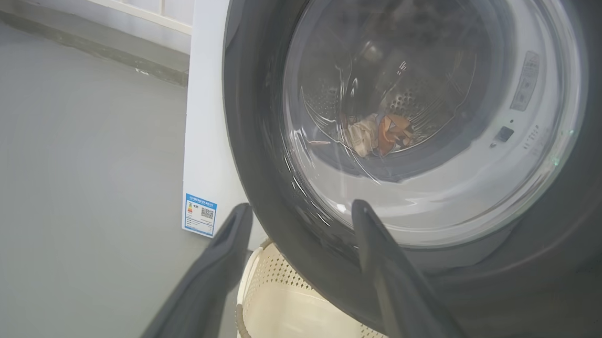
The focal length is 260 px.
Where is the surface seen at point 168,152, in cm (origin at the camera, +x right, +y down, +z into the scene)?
(-41.4, -5.0, 81.6)

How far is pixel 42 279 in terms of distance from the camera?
43.4cm

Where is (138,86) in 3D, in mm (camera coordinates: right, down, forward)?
(-695, -356, 1119)

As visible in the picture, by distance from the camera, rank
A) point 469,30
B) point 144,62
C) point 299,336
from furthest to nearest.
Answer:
point 144,62
point 299,336
point 469,30

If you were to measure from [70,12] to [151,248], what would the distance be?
140.0 cm

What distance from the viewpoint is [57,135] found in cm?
72.8

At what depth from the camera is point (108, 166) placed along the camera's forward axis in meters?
0.696

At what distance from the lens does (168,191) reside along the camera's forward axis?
0.690 meters

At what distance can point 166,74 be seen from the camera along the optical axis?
3.846 ft

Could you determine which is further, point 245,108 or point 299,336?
point 299,336

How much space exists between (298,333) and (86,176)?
0.638 metres

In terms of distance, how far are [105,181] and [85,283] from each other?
289 mm

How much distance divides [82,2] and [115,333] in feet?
4.910

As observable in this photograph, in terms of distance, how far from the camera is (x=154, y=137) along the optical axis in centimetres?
85.5

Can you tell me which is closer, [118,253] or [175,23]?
[118,253]

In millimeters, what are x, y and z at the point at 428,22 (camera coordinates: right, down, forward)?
(173, -198, 341)

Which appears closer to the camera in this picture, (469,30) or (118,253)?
(469,30)

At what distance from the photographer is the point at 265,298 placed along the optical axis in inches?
21.02

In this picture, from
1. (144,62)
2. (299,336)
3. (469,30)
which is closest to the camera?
(469,30)

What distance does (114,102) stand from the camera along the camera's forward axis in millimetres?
953

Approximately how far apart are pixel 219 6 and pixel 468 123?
39.9 centimetres

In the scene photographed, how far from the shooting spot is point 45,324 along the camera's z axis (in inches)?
15.02

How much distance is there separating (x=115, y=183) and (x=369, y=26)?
0.685 meters
